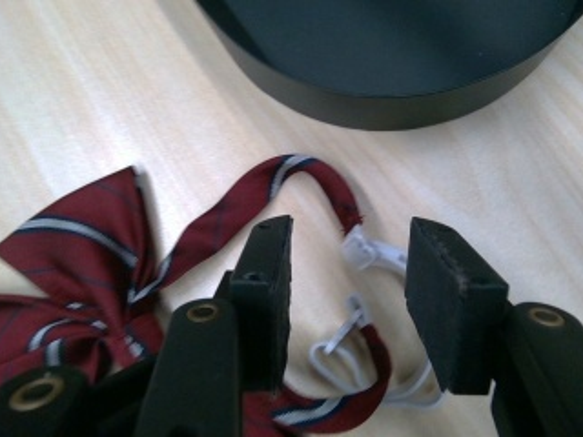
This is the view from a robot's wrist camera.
Operator: Say whether point [540, 152] is located less than 70 millimetres from the camera that shot this. Reply YES or NO.
Robot: NO
Operator: Give the depth of point [378, 233] relative to the camera. No need to be exact. Spell it out.
Robot: one hundred forty-six millimetres
Operator: From the camera, how far is the white plastic clasp seen at [372, 252]? No need to be exact. Spell it out.
Robot: one hundred thirty-seven millimetres
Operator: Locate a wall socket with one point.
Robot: wall socket not visible
